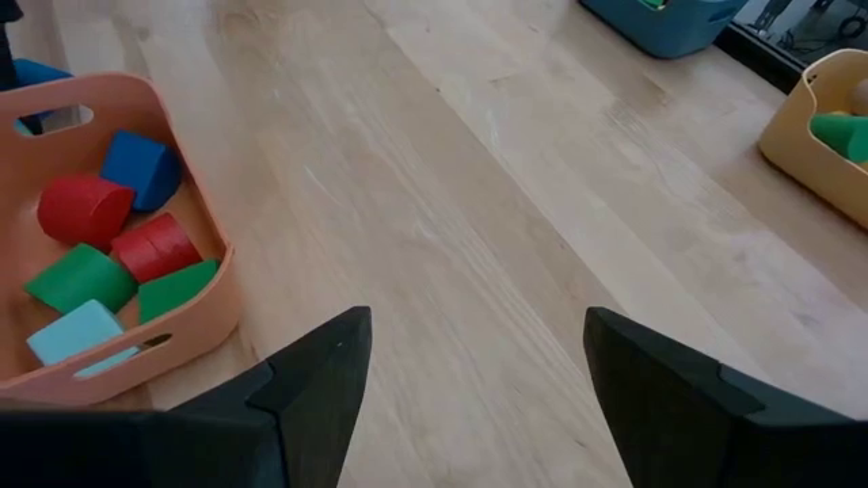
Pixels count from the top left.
In the picture, is the grey-blue plastic bin at (673, 31) further left or further right than the blue block at (140, 164)?

right

hey, quick one: which side does the red block at (86, 204) need to scoot toward to be centred horizontally in the picture?

right

Destination is the grey-blue plastic bin at (673, 31). Moving the red block at (86, 204) there: closer to the camera or farther from the camera?

farther

To reach where the grey-blue plastic bin at (673, 31) sits, must the blue block at (140, 164) move closer to the camera or farther from the camera?

farther

Considering only the image's vertical axis, to reach the grey-blue plastic bin at (673, 31), which way does the red block at (86, 204) need to move?

up

